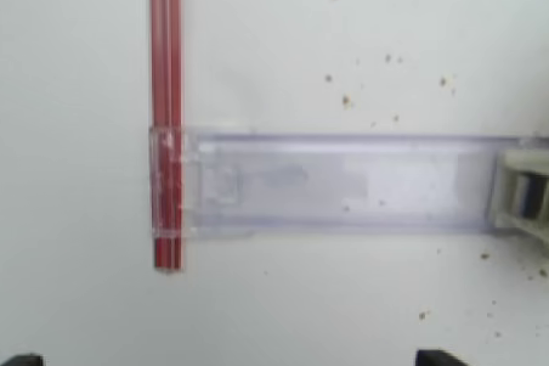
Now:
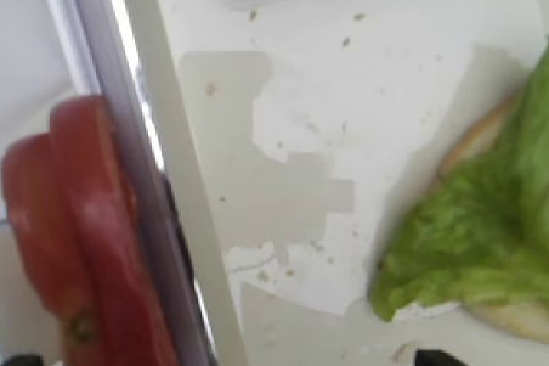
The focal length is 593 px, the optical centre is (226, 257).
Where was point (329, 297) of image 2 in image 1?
out of view
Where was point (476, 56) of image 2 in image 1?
out of view
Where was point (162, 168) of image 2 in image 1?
out of view
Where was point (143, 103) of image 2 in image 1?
out of view
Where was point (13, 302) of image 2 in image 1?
out of view
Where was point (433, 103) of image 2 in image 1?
out of view
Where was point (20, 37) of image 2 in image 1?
out of view
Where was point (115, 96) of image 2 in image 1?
out of view
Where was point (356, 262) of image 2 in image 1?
out of view
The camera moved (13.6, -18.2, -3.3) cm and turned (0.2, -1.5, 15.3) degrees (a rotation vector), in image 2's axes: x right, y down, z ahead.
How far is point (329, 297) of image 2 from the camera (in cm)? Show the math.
Match in image 1: out of view, so can't triangulate
Estimated depth ≈ 21.1 cm
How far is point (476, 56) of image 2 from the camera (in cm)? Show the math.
Match in image 1: out of view, so can't triangulate
Estimated depth ≈ 18.8 cm
